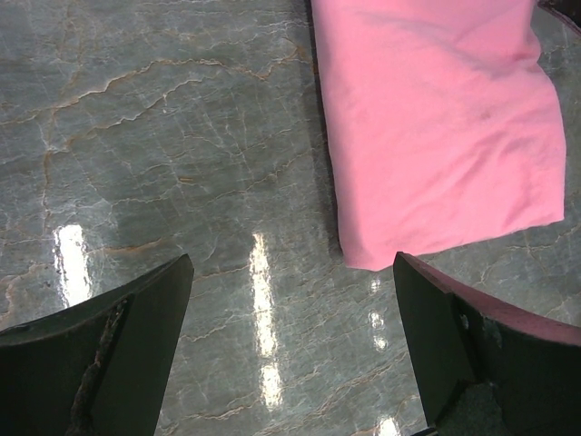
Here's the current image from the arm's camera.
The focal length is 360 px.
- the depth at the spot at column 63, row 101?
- Roughly 19.9 centimeters
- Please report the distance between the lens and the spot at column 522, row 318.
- Roughly 8.0 centimeters
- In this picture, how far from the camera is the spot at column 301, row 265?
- Roughly 25.6 centimeters
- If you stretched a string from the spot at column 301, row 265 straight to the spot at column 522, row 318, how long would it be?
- Roughly 18.2 centimeters
